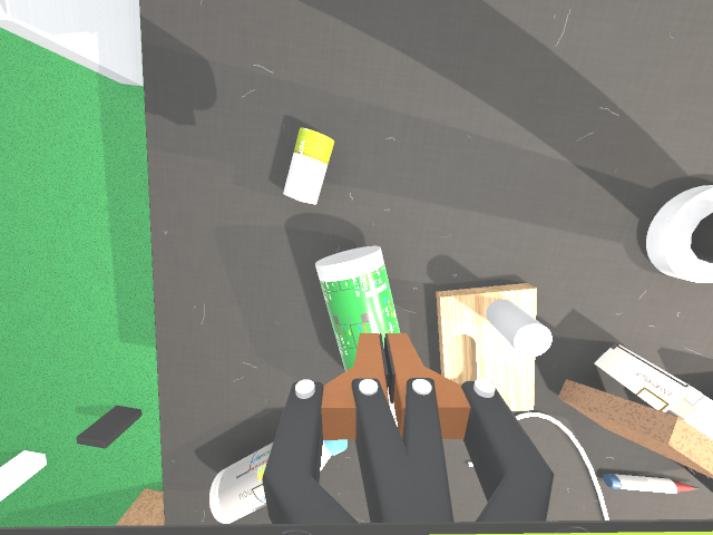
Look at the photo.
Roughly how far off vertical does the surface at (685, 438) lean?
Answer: Roughly 67°.
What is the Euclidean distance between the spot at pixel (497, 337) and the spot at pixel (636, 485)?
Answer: Roughly 26cm.
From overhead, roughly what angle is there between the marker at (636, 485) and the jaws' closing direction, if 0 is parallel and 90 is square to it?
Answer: Roughly 1°.
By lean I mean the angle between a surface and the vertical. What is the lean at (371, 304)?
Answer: Roughly 64°.
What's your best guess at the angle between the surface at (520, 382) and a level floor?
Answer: Roughly 0°.
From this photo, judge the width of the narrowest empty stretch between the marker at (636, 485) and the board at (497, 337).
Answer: Roughly 14cm.
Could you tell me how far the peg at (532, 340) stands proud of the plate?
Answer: Roughly 6cm.
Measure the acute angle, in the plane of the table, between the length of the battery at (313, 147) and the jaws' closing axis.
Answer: Roughly 72°.
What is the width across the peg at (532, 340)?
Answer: Roughly 3cm.
